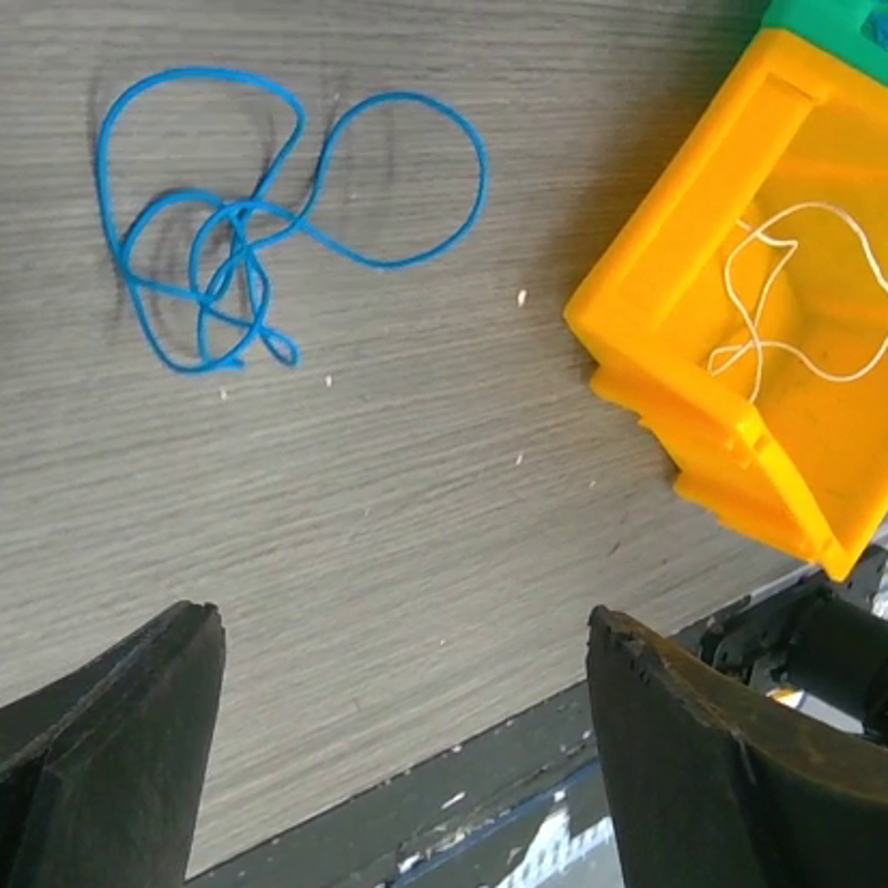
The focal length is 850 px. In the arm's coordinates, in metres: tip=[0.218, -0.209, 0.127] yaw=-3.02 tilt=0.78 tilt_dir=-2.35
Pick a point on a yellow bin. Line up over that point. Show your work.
Yellow bin: at (833, 467)
Spot straight below the gripper: (152, 453)
Gap right in the picture: about 0.284 m
Gap up in the picture: about -0.053 m
Picture right, in the arm's axes = (cos(yaw), sin(yaw)) = (cos(-3.02), sin(-3.02)) = (-0.993, -0.121)
Picture up, in the arm's axes = (-sin(yaw), cos(yaw)) = (0.121, -0.993)
Move = gap right * picture right + gap up * picture up = 0.284 * (-0.993, -0.121) + (-0.053) * (0.121, -0.993) = (-0.288, 0.018) m
New position = tip + move = (0.218, -0.209) + (-0.288, 0.018) = (-0.070, -0.191) m
Length of the move = sqrt((-0.288)^2 + 0.018^2) = 0.289 m
Already lined up (within 0.02 m)? 0.289 >= 0.02, so no
